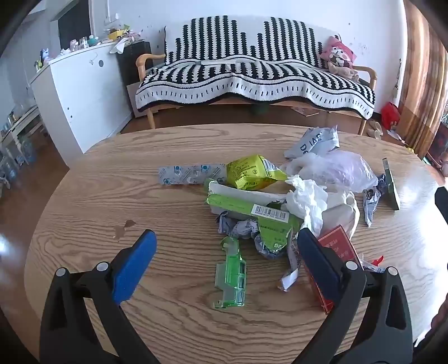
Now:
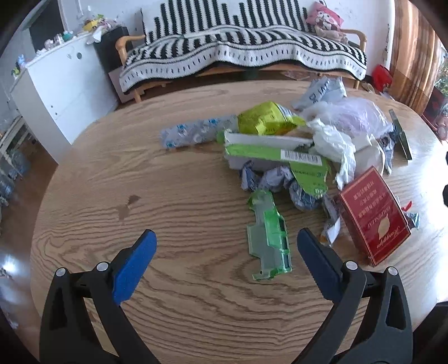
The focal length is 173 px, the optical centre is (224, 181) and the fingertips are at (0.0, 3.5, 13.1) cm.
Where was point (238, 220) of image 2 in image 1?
[210, 257]
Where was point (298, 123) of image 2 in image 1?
[279, 177]
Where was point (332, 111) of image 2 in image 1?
[317, 165]
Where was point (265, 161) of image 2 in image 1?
[238, 213]
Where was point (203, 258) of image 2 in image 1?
[177, 283]
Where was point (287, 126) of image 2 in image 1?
[268, 180]
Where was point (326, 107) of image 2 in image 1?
[313, 161]
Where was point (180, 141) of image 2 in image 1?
[175, 180]
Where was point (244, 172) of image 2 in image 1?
[220, 219]
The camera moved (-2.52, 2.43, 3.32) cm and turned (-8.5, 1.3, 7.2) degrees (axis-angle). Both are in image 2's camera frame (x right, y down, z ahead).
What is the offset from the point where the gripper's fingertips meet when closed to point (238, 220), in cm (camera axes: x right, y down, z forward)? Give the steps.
Match in image 1: (210, 257)
Lens distortion: small
With the camera's turn undone = (210, 257) rotated by (8.5, -1.3, -7.2) degrees = (214, 230)
Parallax in x = 214 - 238 = -24 px
Pixels from centre = 214 - 224 = -10 px
Depth = (focal length × move right - pixels from centre × move ahead) / parallax = (173 × (-2.52) - (-10) × 3.32) / (-24) = (-435.96 - (-33.2)) / (-24) = -402.76 / (-24) = 16.8 cm
Right of the camera = (x - centre x) × depth / focal length = (238 - 224) × 16.8 / 173 = 1.4 cm
Down from the camera = (y - centre y) × depth / focal length = (220 - 181) × 16.8 / 173 = 3.8 cm
Offset = (right, down, depth) - fingertips = (1.4, 3.8, 16.8) - (0.0, 3.5, 13.1) = (1.4, 0.3, 3.7) cm
Would closing now pinch that exact spot? no
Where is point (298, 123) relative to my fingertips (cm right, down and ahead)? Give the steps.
Match in image 1: (279, 177)
Lens distortion: too large to triangulate
Depth ≈ 18.5 cm
Right of the camera ≈ 8.8 cm
Down from the camera ≈ -6.9 cm
Offset = (right, down, depth) - fingertips = (8.8, -6.9, 18.5) - (0.0, 3.5, 13.1) = (8.8, -10.4, 5.4) cm
Would closing now pinch that exact spot? no
